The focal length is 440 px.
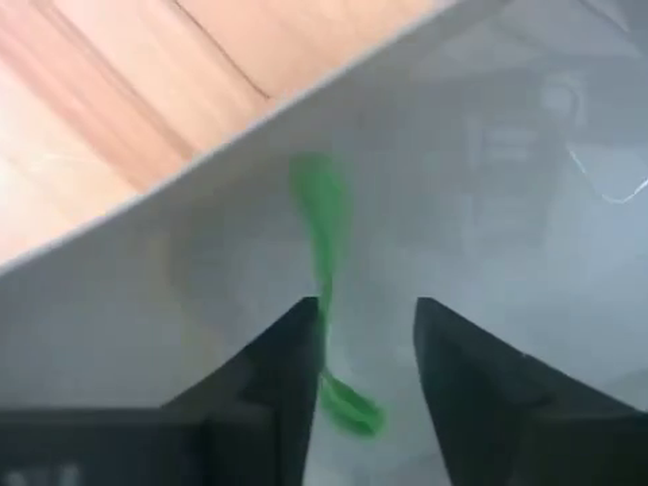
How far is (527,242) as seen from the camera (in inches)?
5.24

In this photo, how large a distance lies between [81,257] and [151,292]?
2.7 cm

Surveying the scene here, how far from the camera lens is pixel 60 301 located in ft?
0.505

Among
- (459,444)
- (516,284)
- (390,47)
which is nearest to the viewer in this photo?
(459,444)

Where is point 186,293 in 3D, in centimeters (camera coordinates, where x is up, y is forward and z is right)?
(-1.7, 14.7, -4.6)

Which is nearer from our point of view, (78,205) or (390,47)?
(390,47)

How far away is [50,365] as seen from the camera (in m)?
0.161

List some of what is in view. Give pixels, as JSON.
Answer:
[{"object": "green band", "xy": [346, 404]}]

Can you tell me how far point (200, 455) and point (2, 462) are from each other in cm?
1.6

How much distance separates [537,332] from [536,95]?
7.6 centimetres

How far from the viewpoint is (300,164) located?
0.422 ft

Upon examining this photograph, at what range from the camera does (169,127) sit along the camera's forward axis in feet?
0.435

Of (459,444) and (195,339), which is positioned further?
(195,339)

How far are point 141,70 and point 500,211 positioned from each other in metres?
0.113

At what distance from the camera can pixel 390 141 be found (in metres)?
0.124

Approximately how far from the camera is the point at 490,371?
6.7 cm

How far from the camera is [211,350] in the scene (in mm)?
154

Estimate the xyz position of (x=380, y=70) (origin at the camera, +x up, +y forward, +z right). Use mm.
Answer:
(47, 119, 15)
